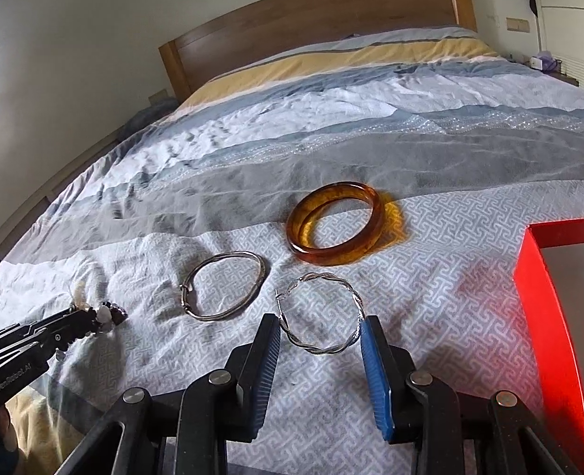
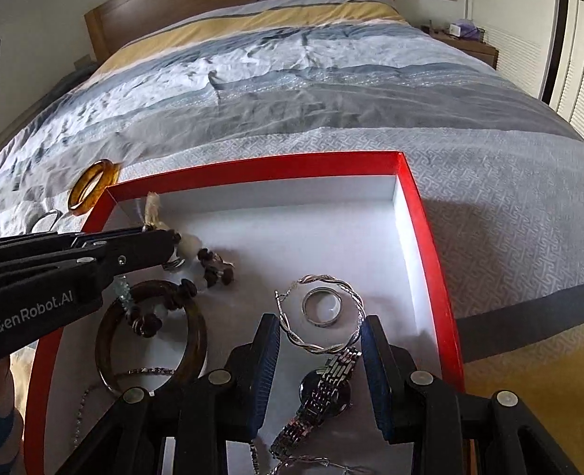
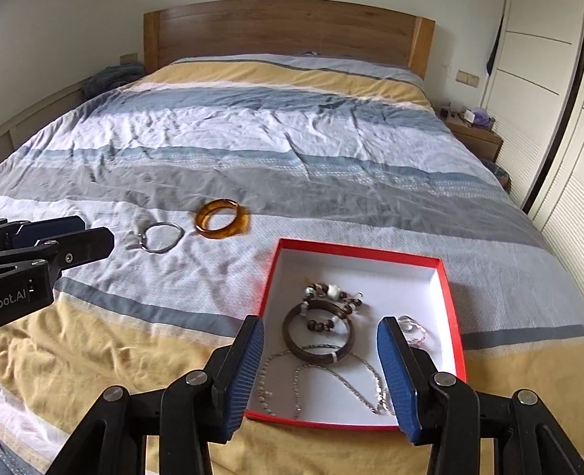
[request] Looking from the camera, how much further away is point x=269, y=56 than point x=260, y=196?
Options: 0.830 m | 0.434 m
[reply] 0.830 m
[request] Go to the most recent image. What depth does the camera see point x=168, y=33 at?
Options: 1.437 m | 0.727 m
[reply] 1.437 m
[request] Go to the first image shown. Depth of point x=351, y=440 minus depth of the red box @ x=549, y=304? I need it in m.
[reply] 0.021 m
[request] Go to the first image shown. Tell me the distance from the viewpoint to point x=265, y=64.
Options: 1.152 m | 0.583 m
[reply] 1.152 m
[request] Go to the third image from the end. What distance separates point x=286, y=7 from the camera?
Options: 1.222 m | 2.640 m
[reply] 1.222 m
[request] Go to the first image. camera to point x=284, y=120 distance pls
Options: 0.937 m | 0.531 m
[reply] 0.531 m
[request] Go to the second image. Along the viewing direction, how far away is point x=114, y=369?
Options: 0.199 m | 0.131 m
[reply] 0.131 m
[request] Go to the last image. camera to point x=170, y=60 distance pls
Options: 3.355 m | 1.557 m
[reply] 1.557 m
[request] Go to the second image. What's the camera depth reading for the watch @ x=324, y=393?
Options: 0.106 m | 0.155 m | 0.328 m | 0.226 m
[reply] 0.106 m
